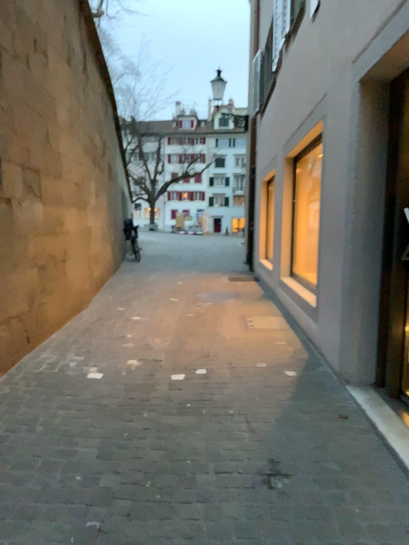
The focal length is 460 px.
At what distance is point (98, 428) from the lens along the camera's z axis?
8.64 ft

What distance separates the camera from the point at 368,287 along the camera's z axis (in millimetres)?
3129

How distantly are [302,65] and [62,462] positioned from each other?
4.22 metres

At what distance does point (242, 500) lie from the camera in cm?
196

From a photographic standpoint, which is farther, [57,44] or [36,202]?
[57,44]

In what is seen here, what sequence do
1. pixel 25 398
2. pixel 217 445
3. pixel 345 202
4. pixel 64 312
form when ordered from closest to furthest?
pixel 217 445, pixel 25 398, pixel 345 202, pixel 64 312

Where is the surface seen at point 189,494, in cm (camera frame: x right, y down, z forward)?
(-6, 101, 202)

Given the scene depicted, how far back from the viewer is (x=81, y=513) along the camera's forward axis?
190 cm

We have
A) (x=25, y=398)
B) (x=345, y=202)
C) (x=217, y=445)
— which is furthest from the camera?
(x=345, y=202)

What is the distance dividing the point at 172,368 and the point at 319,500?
1875 millimetres

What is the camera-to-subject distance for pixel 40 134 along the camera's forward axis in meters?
4.32

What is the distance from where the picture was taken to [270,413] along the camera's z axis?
2812mm

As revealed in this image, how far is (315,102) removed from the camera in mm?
3973

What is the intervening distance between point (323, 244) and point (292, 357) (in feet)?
3.47

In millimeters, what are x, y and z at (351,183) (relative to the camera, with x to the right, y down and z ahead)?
(1029, -581, 3166)

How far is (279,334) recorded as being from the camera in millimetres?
4594

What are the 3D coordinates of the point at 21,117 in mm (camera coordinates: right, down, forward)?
(-1564, -1282, 3902)

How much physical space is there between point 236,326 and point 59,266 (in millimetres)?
1988

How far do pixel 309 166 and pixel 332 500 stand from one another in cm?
291

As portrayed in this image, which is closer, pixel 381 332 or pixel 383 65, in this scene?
pixel 383 65

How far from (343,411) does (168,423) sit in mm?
1077

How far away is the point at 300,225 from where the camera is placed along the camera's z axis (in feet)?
14.2

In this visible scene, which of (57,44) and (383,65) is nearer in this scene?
(383,65)
